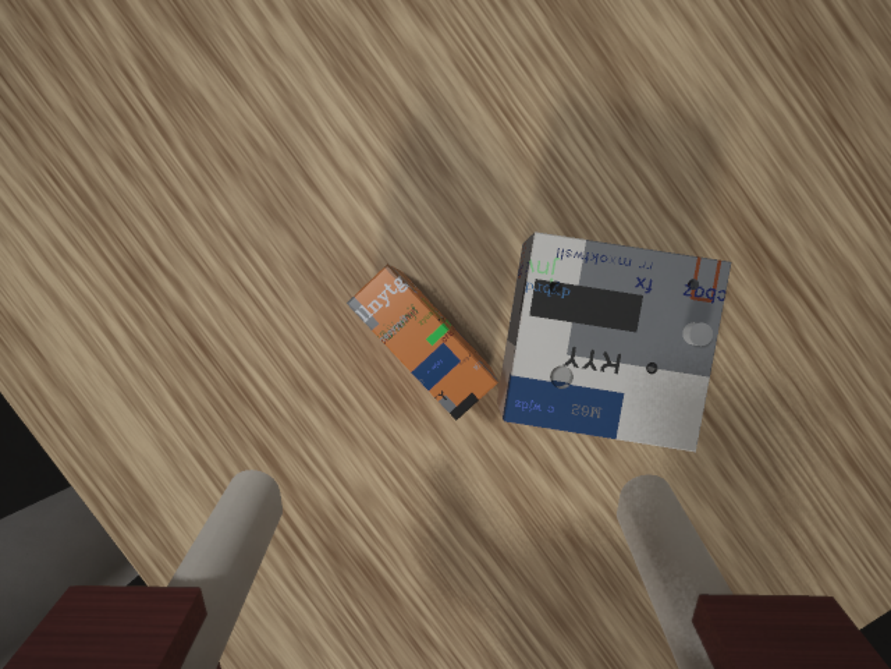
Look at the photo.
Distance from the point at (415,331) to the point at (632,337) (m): 0.09
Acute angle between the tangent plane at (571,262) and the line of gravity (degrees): 90
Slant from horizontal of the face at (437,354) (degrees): 0
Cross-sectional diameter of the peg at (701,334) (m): 0.01
